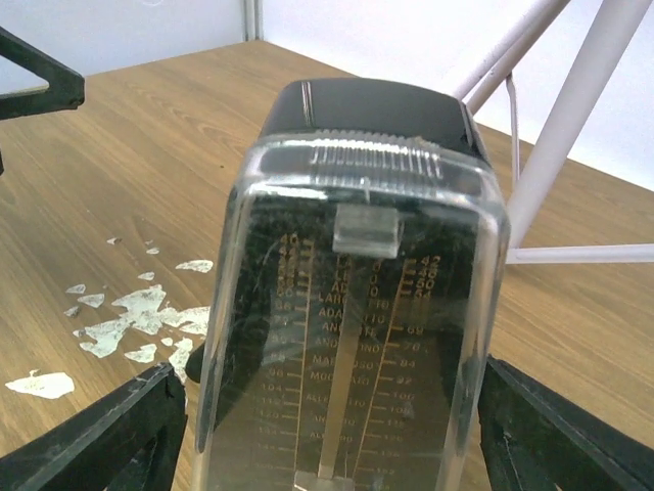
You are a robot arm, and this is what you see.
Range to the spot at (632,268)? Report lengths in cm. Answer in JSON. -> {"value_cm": 34.7}
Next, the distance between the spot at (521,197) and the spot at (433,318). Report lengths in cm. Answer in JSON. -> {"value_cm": 22.2}
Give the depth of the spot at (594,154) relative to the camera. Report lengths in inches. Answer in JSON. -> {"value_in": 19.2}
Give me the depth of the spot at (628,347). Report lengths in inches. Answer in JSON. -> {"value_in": 11.1}
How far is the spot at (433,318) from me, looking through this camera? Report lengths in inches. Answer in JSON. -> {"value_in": 2.5}
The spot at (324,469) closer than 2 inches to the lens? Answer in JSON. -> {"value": false}
